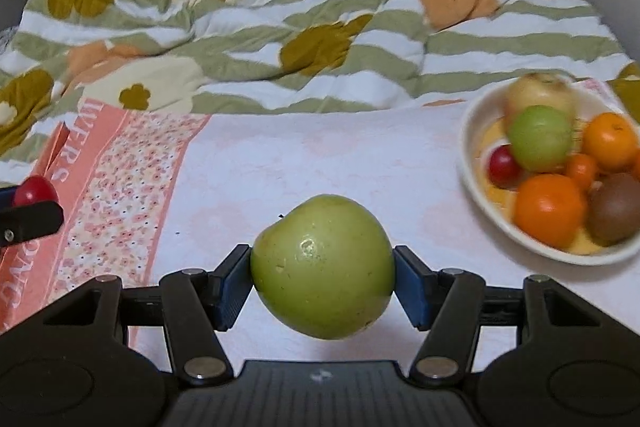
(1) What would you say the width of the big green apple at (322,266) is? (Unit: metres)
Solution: 0.047 m
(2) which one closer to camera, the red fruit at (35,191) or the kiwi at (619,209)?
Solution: The red fruit
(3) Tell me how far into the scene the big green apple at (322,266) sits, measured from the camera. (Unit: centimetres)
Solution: 11.8 cm
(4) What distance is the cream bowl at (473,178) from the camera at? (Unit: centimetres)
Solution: 28.2 cm
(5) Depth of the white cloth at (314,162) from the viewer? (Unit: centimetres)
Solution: 35.5 cm
